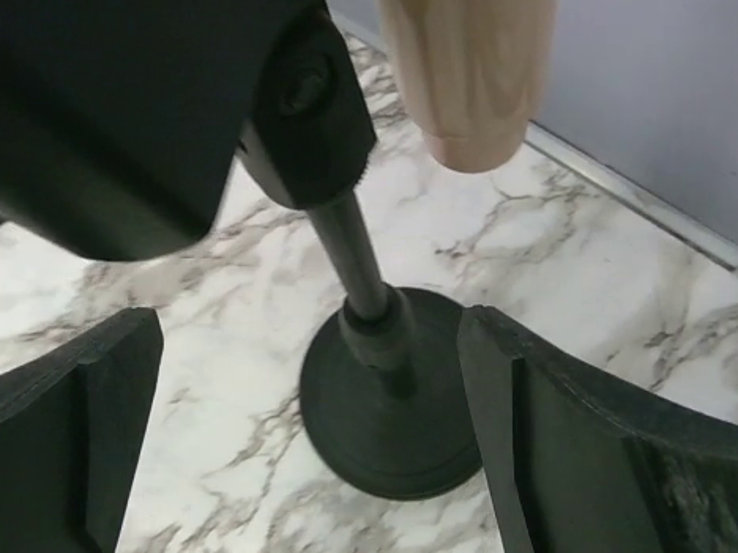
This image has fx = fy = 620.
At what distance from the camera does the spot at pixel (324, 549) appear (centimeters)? 31.5cm
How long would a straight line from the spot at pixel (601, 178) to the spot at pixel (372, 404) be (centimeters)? 19.2cm
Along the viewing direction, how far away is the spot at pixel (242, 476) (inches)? 13.0in
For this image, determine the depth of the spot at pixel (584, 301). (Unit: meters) 0.343m
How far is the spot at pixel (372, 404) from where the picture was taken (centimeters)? 32.6cm
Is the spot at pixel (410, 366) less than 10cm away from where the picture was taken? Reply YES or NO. NO
